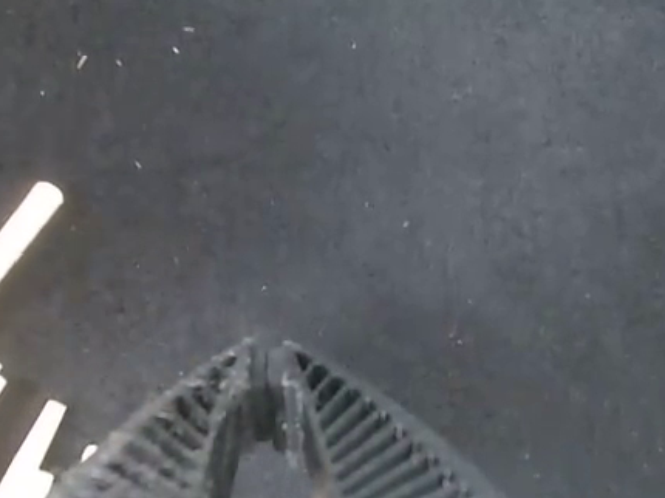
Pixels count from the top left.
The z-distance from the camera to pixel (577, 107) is 6.5 inches.
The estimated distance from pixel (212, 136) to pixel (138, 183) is 0.8 inches.
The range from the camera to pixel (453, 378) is 6.0 inches.
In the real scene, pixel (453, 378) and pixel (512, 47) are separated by 3.1 inches, point to point.
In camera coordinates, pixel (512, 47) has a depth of 6.6 inches.
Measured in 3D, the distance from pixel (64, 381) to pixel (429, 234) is 3.4 inches.
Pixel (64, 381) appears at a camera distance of 6.0 inches.
